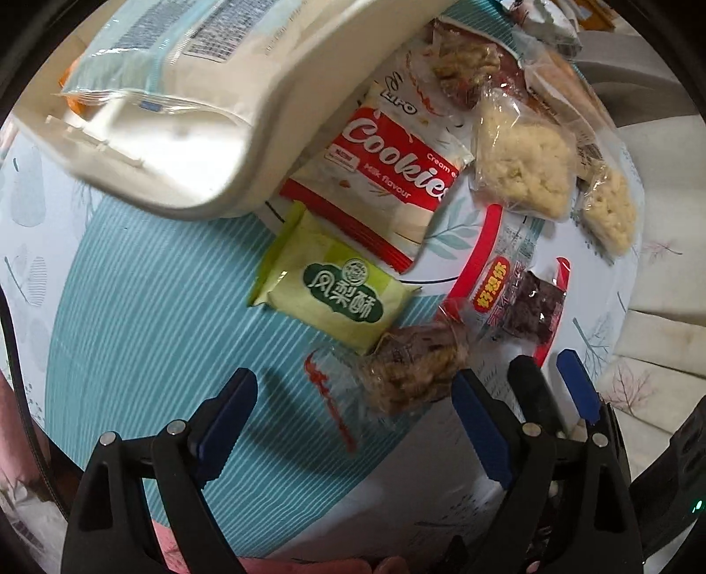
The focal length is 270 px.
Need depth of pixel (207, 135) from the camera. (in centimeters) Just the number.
10.1
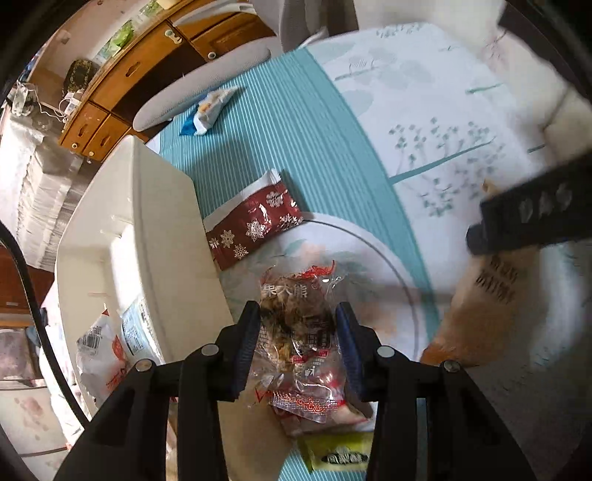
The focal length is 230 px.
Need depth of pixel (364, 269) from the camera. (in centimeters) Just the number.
15.5
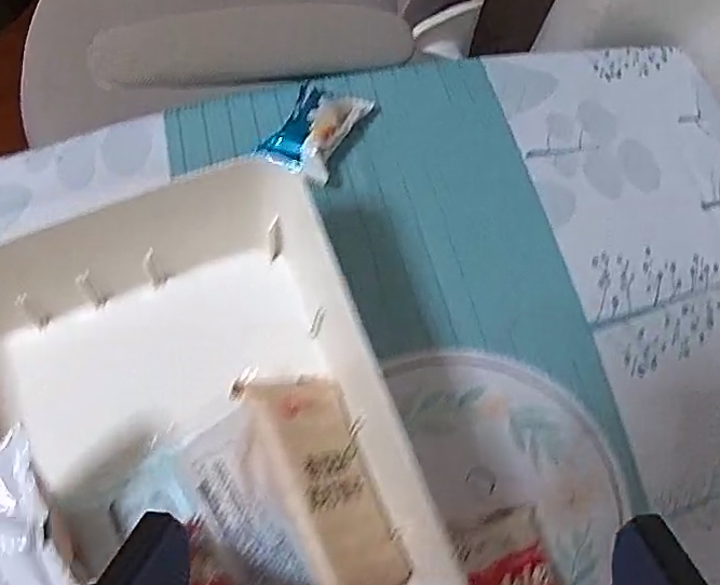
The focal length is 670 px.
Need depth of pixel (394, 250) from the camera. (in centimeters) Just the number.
40.1
